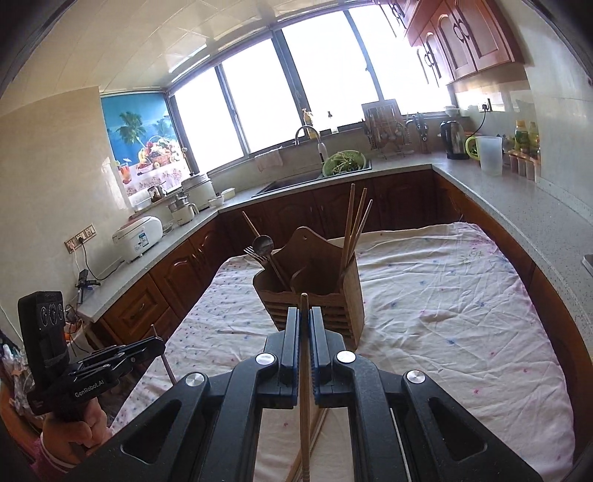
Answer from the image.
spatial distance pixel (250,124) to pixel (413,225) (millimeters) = 1701
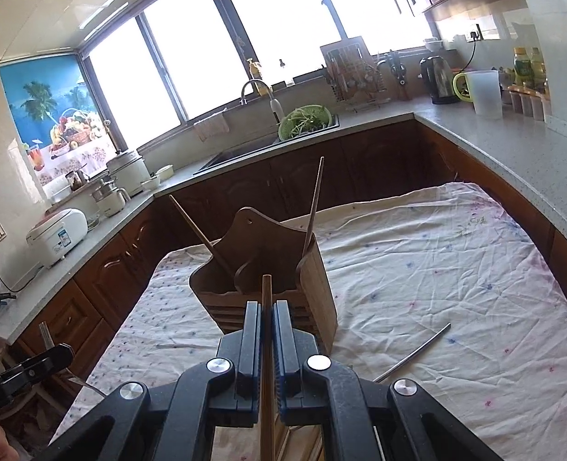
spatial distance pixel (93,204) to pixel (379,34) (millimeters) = 2216
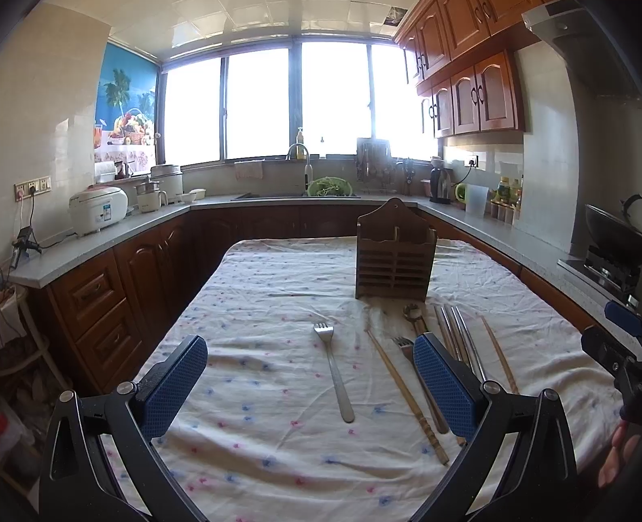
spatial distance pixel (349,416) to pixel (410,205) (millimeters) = 1399
